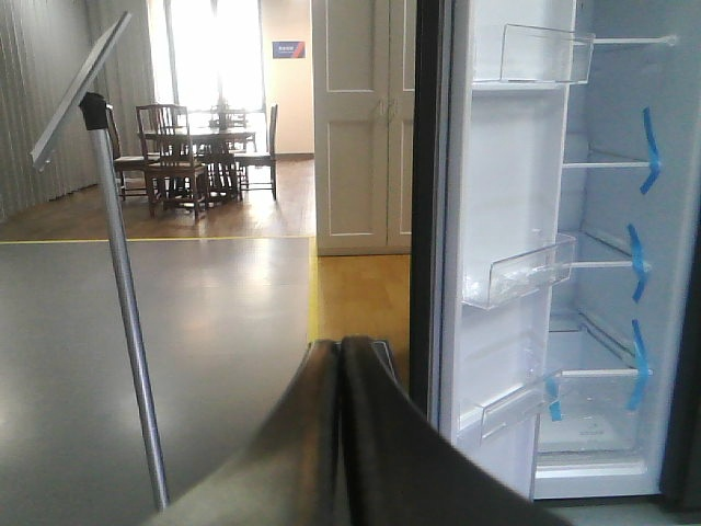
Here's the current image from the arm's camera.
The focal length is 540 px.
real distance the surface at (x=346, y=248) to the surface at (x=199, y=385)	1.9 m
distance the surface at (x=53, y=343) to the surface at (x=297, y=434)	2.8 m
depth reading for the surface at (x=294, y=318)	2.7 m
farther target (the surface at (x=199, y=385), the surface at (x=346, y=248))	the surface at (x=346, y=248)
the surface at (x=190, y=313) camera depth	2.8 m
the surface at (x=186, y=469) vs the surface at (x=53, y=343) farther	the surface at (x=53, y=343)
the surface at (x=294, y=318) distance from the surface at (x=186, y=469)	1.2 m
